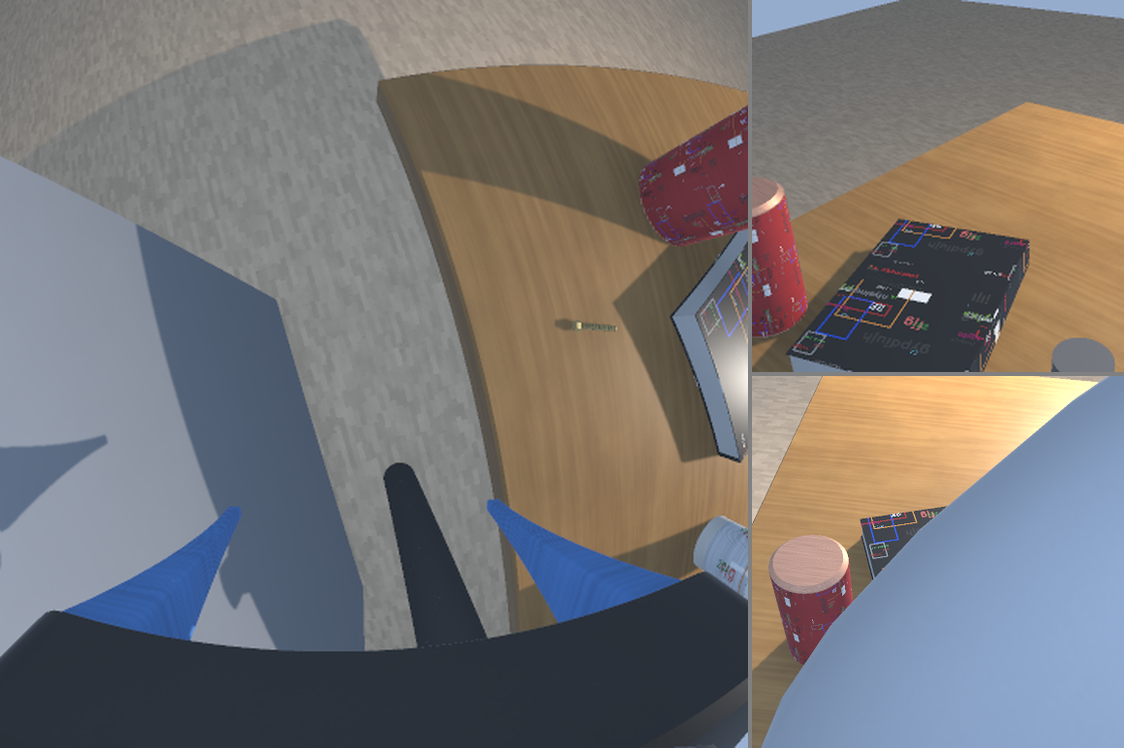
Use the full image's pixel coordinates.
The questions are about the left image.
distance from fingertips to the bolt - 6.8 inches
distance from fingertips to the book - 11.9 inches
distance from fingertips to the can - 10.1 inches
